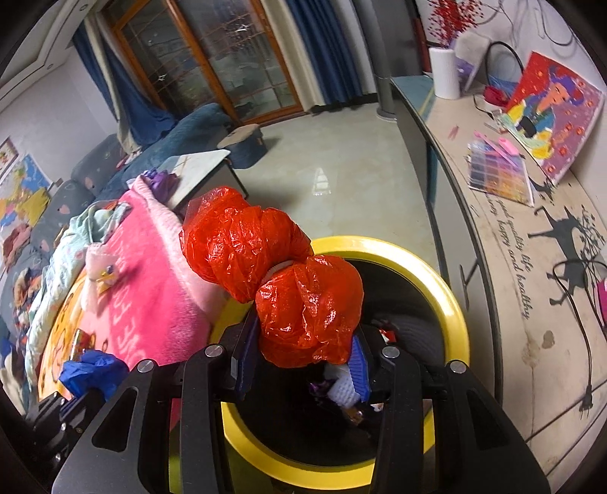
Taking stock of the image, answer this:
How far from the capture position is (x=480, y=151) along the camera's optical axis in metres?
0.356

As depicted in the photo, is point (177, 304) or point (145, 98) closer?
point (177, 304)

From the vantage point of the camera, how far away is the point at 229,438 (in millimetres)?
169

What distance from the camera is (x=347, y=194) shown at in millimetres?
1099

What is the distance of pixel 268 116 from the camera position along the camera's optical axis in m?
2.108

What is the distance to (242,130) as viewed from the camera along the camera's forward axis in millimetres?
1558

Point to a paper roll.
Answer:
(446, 72)

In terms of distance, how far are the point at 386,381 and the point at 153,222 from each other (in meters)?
0.477

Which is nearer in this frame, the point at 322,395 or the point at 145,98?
the point at 322,395

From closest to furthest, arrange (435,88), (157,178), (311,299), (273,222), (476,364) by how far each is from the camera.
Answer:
(311,299) → (273,222) → (476,364) → (435,88) → (157,178)

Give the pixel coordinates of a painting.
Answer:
(554, 114)

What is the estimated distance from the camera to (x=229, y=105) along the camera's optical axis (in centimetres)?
207.3

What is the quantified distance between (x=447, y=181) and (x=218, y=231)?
20.86 inches

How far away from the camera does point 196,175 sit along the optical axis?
0.840m

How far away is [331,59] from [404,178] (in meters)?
1.176

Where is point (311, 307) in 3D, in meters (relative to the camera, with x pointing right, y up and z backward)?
(0.004, -0.024, -0.094)

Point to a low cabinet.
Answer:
[505,236]

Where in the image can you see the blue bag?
[95,371]

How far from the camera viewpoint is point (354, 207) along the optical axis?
103.1 centimetres

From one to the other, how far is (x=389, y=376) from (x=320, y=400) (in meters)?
0.357

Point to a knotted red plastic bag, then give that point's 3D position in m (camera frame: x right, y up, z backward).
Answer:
(273, 274), at (-0.013, -0.011, -0.108)

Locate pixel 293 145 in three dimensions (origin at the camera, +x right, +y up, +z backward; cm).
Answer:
(-5.8, 77.0, -160.9)
